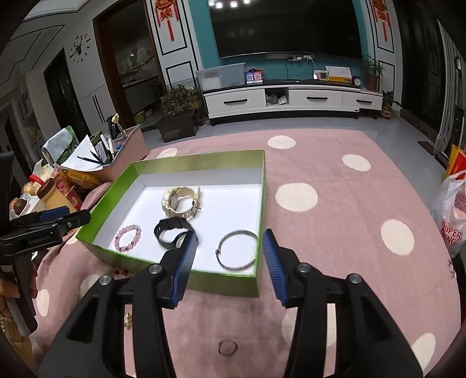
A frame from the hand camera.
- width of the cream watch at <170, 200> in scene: 63 millimeters
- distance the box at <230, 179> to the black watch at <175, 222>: 126 millimeters
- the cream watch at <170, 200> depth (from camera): 289 millimeters
